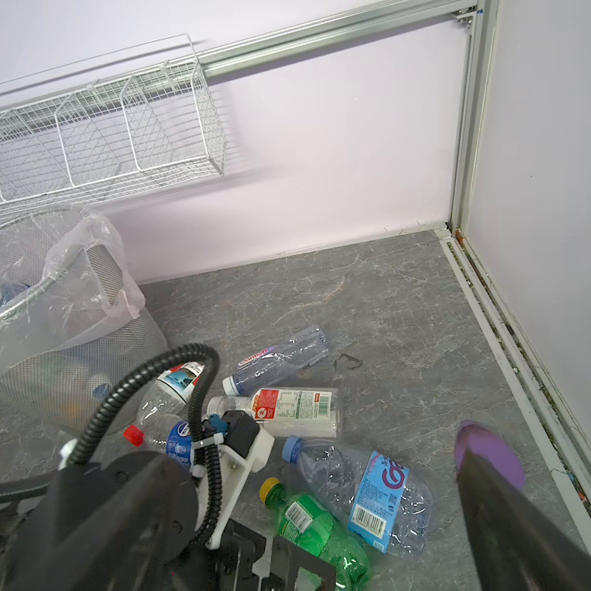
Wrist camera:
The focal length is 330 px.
- would 20 cm of forward travel leave the gripper short of the red label at pixel (264, 403)
- yep
- Test item: indicate whether the red label at pixel (264, 403) is located left or right of the gripper.
- left
